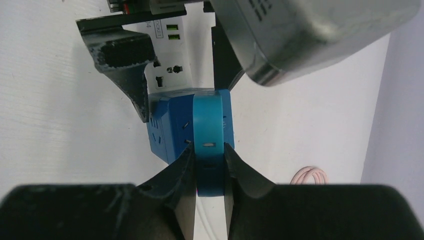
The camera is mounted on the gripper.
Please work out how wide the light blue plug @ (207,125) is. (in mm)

around 16 mm

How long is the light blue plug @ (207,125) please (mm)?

around 60 mm

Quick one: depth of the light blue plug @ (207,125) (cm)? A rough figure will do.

around 12 cm

